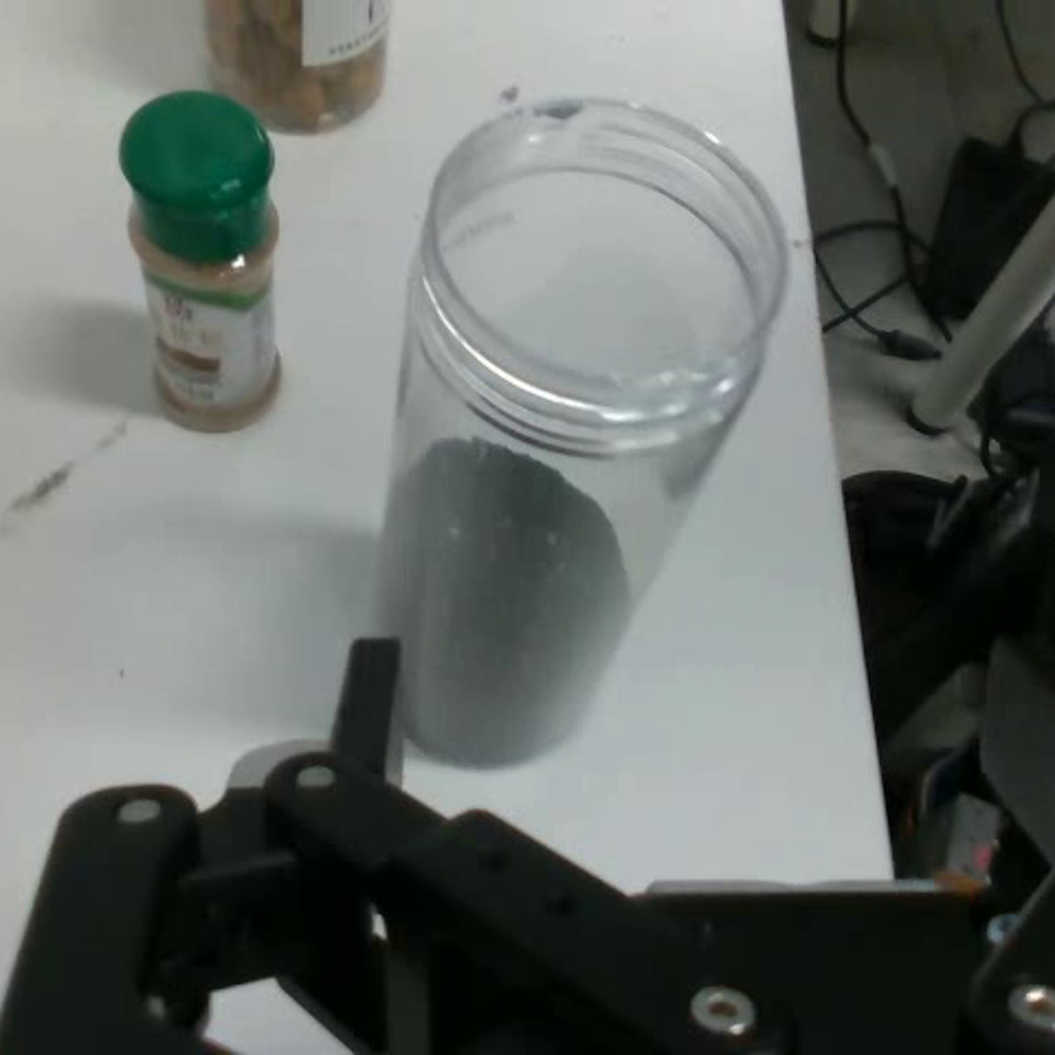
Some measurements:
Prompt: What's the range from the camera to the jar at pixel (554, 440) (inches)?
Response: about 8.5in

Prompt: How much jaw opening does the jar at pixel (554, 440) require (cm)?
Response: about 5.9cm

